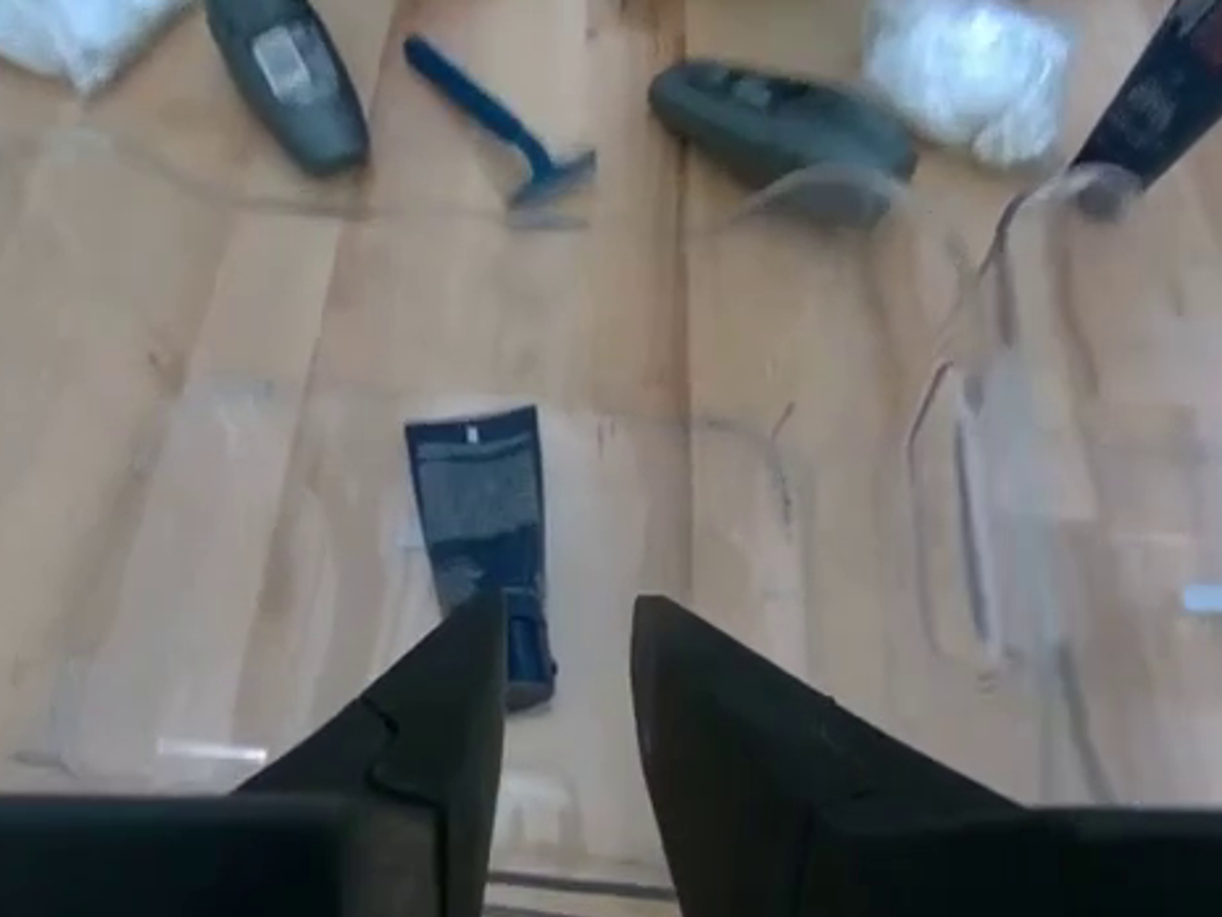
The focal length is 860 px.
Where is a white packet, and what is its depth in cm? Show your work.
Position in the image: (965, 56)
Edges: (864, 68), (1065, 92)
Size in the image = √((1065 − 864)² + (92 − 68)²) = 202 px
True size ≈ 8.4 cm
Distance = focal length × true size / size in the image = 860 × 8.4 / 202 = 35.8 cm
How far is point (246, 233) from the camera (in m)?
0.346
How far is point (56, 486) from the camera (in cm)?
29.8
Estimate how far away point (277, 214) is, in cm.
35.0
